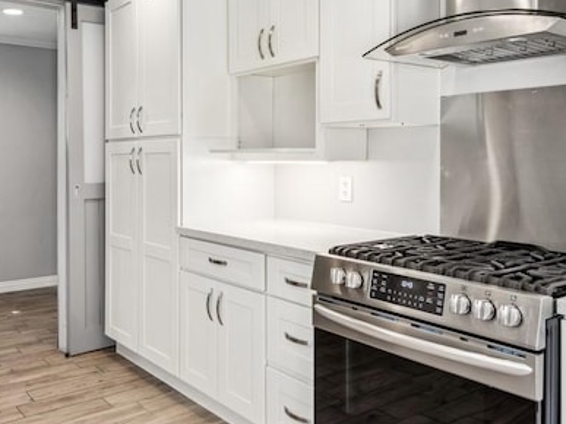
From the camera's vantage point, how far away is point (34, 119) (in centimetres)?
541

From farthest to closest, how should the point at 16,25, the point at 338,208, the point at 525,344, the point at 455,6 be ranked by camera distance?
the point at 16,25
the point at 338,208
the point at 455,6
the point at 525,344

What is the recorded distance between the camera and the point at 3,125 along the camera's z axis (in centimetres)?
522

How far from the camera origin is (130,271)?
3.42 m

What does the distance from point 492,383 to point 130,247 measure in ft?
7.38

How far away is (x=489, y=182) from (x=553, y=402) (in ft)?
3.18

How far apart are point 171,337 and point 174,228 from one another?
56 cm

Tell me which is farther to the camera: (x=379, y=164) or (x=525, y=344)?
(x=379, y=164)

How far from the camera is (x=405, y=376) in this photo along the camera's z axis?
192 centimetres

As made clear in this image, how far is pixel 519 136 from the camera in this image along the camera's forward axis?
2.29 m

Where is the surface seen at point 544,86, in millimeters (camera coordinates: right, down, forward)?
(920, -448, 2220)

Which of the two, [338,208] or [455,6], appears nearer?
[455,6]

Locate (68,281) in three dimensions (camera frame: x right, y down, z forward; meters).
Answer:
(-1.35, 0.44, 3.66)

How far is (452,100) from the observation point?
2.47 meters

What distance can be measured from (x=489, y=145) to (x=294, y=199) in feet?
3.70

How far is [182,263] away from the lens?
118 inches

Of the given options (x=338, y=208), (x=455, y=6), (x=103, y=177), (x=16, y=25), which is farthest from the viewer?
(x=16, y=25)

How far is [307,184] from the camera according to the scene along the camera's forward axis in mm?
3150

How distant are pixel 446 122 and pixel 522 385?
1182mm

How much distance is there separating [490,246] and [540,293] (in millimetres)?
683

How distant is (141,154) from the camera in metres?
3.26

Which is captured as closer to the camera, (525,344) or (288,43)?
(525,344)

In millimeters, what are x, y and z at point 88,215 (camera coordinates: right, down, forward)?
(-1239, 25, 3701)
